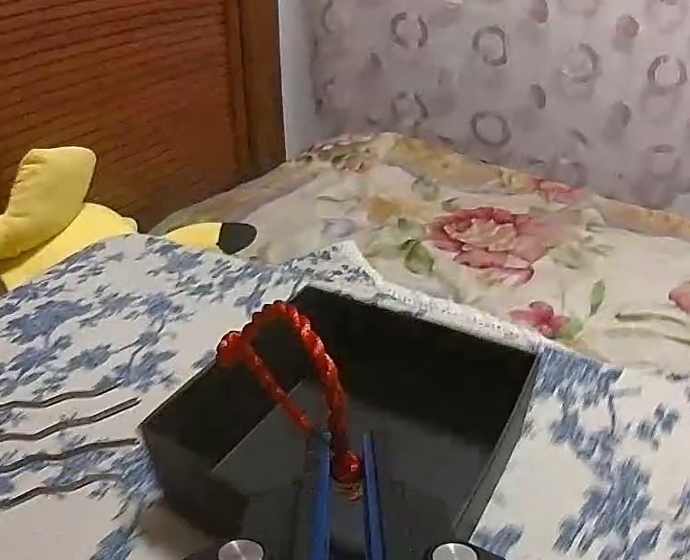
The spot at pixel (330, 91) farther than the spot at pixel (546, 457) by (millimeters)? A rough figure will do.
2006 mm.
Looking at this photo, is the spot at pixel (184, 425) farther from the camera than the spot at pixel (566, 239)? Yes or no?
No.
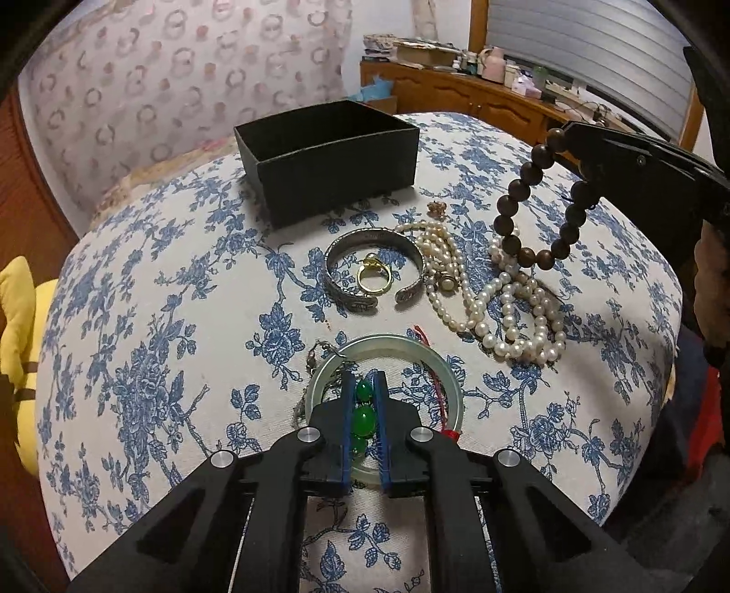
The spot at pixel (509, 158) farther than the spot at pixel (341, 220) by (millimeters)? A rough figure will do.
89 mm.
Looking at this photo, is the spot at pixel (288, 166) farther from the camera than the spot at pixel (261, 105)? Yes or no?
No.
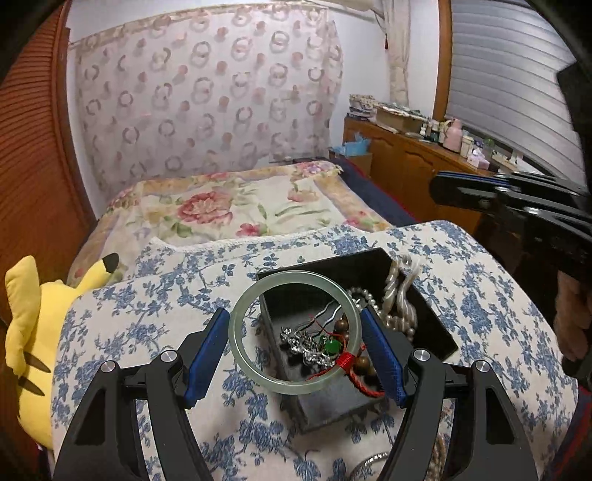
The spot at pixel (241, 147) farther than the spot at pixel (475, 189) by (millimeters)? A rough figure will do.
1688 mm.
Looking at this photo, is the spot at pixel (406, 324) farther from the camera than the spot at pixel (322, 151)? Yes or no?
No.
